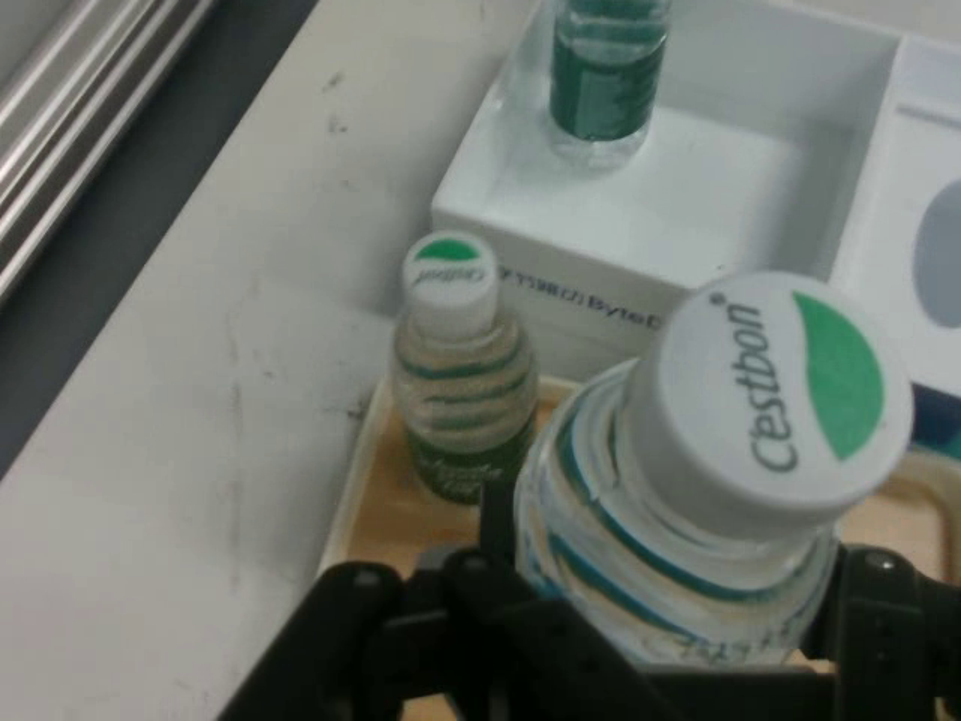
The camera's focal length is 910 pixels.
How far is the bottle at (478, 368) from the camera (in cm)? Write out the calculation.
Real size ≈ 5.5 cm
Edge pixels: (392, 368), (535, 368)
Apparent size = 535 − 392 = 143 px
Distance from the camera = focal length × real size / apparent size = 910 × 5.5 / 143 = 35.0 cm
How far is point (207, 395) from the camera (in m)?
0.493
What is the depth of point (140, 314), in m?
0.517
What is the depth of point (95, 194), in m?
0.575
